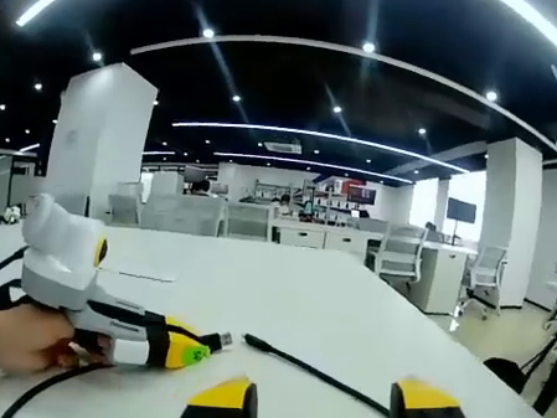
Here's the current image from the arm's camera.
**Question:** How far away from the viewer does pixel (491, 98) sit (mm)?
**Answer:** about 2051 millimeters

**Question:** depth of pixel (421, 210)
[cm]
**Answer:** about 487.2 centimeters

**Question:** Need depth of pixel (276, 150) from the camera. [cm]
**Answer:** about 506.0 centimeters

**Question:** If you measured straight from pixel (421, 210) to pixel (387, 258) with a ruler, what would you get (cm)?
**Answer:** about 329.0 centimeters

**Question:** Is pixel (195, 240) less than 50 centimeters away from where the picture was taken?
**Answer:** no

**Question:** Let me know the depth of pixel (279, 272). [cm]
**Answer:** about 57.0 centimeters

